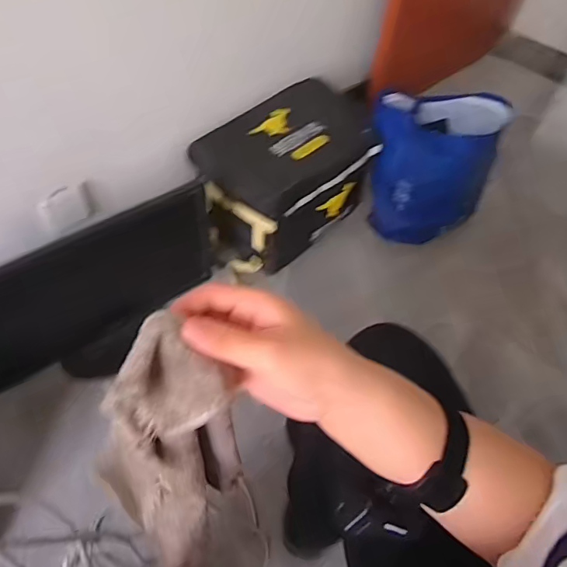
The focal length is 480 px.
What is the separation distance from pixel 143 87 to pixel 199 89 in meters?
0.131

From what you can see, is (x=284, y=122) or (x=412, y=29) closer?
(x=284, y=122)

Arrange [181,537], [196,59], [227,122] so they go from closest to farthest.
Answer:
[181,537]
[196,59]
[227,122]

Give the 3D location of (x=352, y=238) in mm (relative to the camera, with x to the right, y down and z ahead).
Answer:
(189, -123, 1320)

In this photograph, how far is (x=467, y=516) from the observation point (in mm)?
352

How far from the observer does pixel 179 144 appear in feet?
3.562

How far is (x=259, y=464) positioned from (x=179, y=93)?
79.9 centimetres

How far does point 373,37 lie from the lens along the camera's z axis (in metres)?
1.442

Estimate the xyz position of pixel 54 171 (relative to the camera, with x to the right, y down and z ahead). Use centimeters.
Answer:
(-45.0, -22.1, 94.6)

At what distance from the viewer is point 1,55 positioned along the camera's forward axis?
79.7 centimetres

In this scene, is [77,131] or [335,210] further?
[335,210]

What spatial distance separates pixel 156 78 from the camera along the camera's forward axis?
1001 millimetres

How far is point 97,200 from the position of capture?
1.000 m

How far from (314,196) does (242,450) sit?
1.907ft

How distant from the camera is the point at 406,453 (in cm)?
32.0

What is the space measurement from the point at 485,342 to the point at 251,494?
0.625m

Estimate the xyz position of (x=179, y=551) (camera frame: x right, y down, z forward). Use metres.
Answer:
(-0.091, 0.235, 0.422)

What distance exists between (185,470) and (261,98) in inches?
39.90

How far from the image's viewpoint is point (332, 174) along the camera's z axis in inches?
43.81

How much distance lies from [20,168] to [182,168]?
0.340m

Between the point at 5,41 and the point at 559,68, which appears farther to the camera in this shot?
the point at 559,68

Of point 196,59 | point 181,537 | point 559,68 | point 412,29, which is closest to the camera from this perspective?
point 181,537

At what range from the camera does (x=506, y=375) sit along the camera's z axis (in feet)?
3.582
